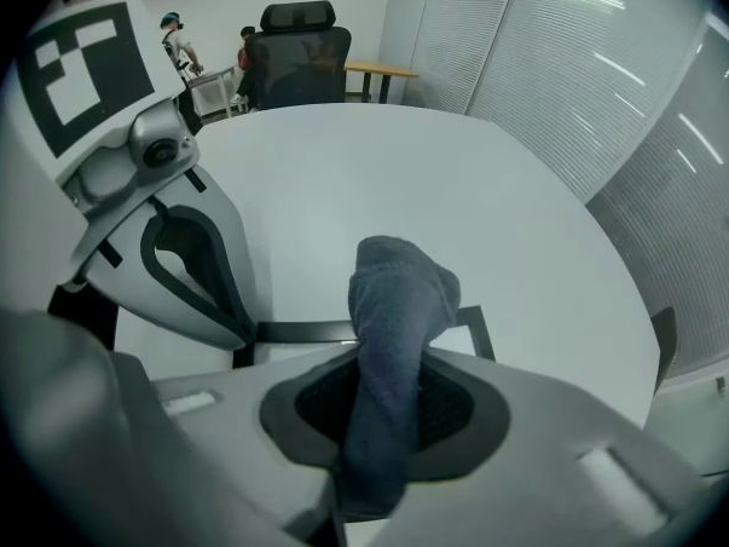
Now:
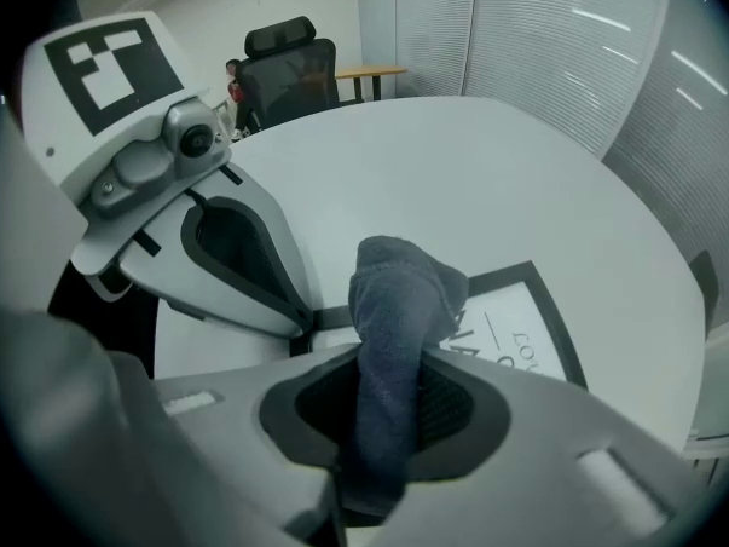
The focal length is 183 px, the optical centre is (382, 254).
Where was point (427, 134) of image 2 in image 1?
[417, 152]
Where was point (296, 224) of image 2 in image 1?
[264, 226]
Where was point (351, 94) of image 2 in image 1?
[359, 88]
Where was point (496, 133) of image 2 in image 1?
[487, 163]
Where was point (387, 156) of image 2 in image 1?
[370, 169]
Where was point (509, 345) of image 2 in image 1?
hidden
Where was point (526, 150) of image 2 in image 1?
[513, 186]
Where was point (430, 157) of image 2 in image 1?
[413, 178]
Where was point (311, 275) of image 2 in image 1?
[267, 283]
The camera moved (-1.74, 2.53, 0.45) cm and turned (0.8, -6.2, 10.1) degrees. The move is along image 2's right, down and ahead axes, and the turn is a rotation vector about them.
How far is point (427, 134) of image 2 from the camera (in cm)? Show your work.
In image 1: (417, 152)
Lens distortion: too large to triangulate
Depth by eye ~ 28.7 cm
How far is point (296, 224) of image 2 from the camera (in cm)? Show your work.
In image 1: (264, 226)
Lens distortion: too large to triangulate
Depth by eye ~ 18.2 cm
